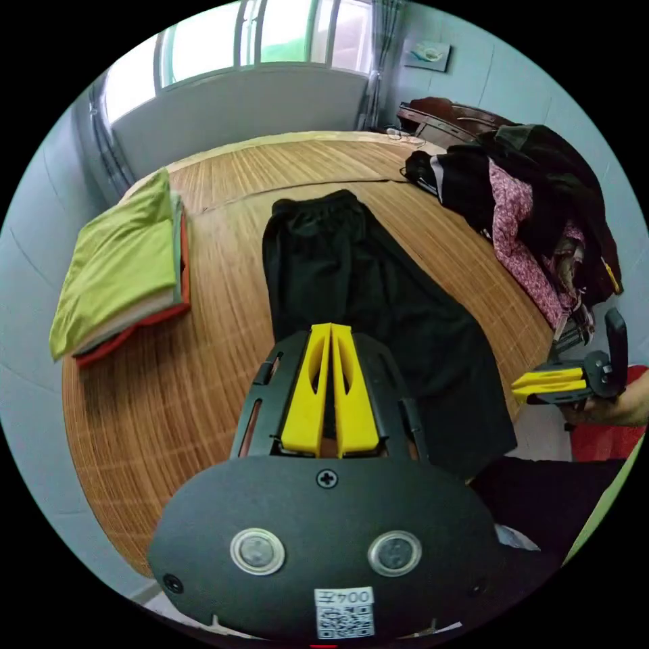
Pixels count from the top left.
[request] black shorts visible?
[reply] yes
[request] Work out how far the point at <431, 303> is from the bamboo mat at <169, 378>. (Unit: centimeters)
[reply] 44.2 cm
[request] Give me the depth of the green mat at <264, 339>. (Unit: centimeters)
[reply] no green mat in this image
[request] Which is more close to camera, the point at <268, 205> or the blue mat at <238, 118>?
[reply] not in view
